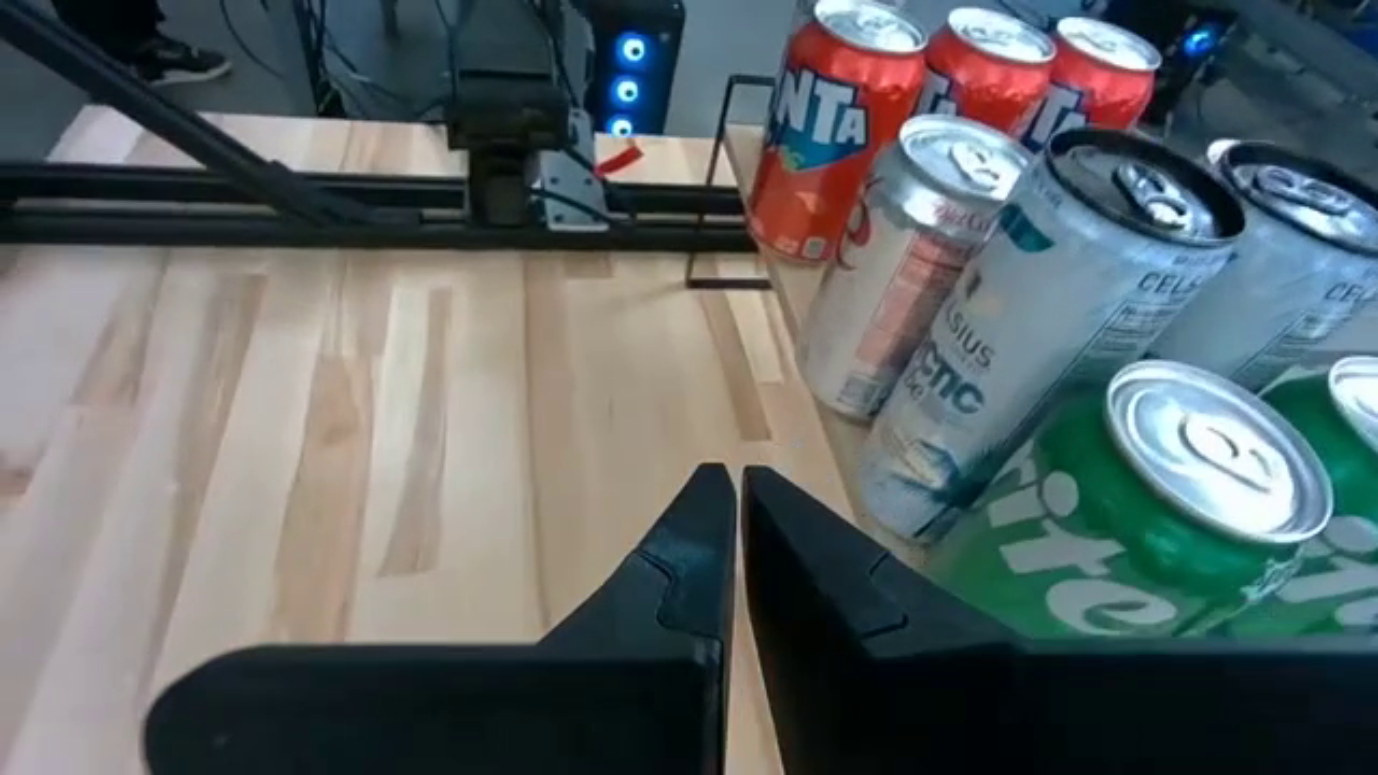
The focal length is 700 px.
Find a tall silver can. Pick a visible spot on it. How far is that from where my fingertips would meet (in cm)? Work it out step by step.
Where the fingertips would meet: pixel (751, 498), depth ≈ 10.9 cm
Tall silver can: pixel (944, 173), depth ≈ 24.1 cm
Forward = object depth − fingertip depth = 24.1 − 10.9 = 13.2 cm
Right of the fingertips ≈ 8.0 cm
Down from the fingertips ≈ -9.0 cm
Total distance = √(forward² + right² + down²) = √(13.2² + 8.0² + (-9.0)²) = 17.9 cm
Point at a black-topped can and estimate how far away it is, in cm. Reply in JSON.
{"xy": [1122, 224], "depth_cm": 17.1}
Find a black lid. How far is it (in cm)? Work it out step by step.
Position in the image: (1135, 181)
Opposite edges: (1052, 140), (1238, 233)
Apparent size = √((1238 − 1052)² + (233 − 140)²) = 208 px
Actual size ≈ 5.2 cm
Distance = focal length × actual size ÷ apparent size = 700 × 5.2 ÷ 208 = 17.5 cm
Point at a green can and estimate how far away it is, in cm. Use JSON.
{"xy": [1142, 524], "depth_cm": 16.2}
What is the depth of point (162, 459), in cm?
40.7
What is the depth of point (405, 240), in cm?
55.2
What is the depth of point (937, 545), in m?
0.248
